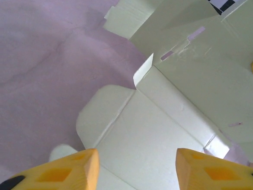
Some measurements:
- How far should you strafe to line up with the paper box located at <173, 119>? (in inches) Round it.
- For the paper box located at <173, 119>: 2 inches right.
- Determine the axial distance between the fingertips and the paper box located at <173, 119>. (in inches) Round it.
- Close to 5 inches.
